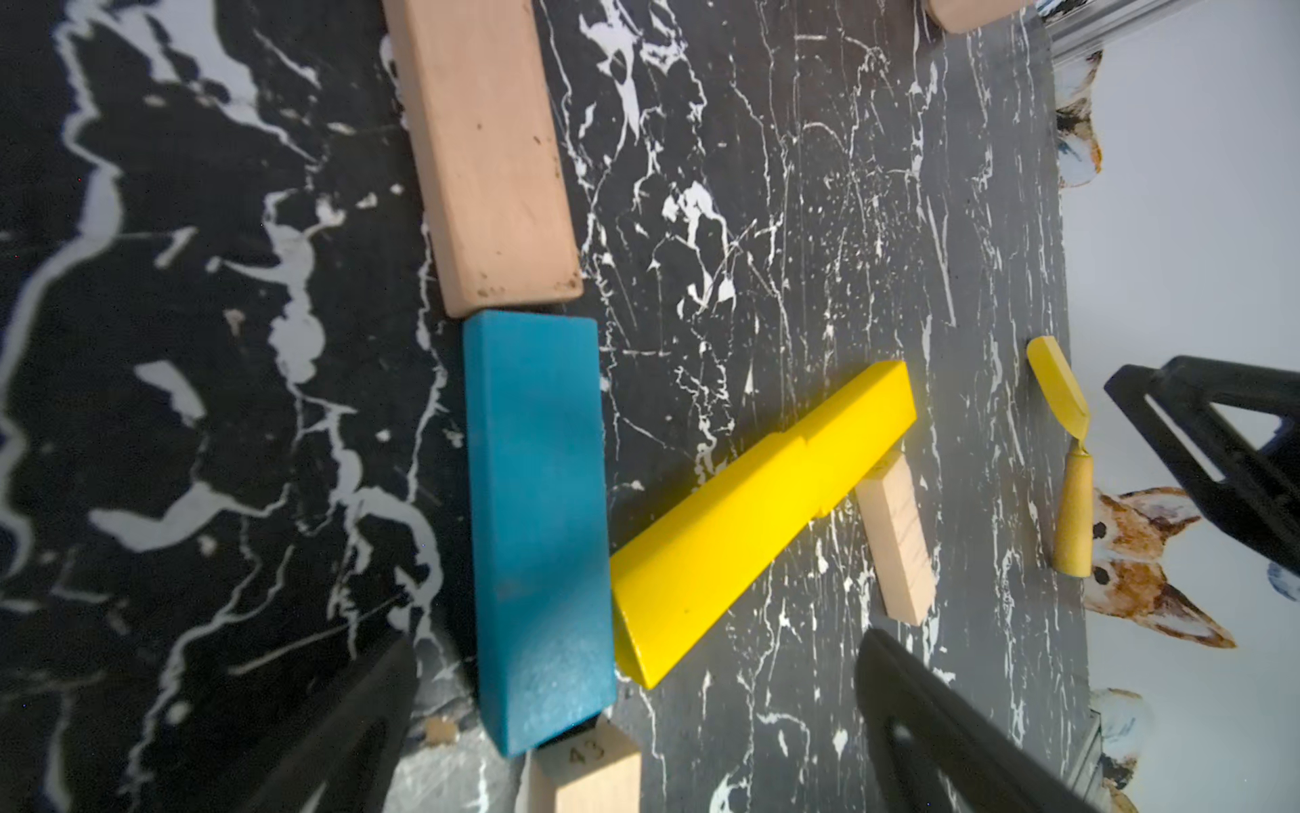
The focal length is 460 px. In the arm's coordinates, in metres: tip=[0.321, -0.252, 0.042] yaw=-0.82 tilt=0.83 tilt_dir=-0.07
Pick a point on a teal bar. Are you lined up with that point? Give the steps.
Teal bar: at (537, 528)
Going straight down, the gripper lands at: (594, 626)
Gap right in the image ≈ -0.015 m
Gap up in the image ≈ 0.024 m
Image right, in the arm's axes = (cos(yaw), sin(yaw)) = (cos(-0.82), sin(-0.82)) = (0.682, -0.731)
Image up, in the arm's axes = (-sin(yaw), cos(yaw)) = (0.731, 0.682)
Move = gap right × image right + gap up × image up = -0.015 × (0.682, -0.731) + 0.024 × (0.731, 0.682) = (0.007, 0.027) m
Goal = tip + move = (0.321, -0.252) + (0.007, 0.027) = (0.328, -0.225) m
Length of the move = √(0.007² + 0.027²) = 0.028 m
Lined up (within 0.02 m)? 0.028 ≥ 0.02, so no
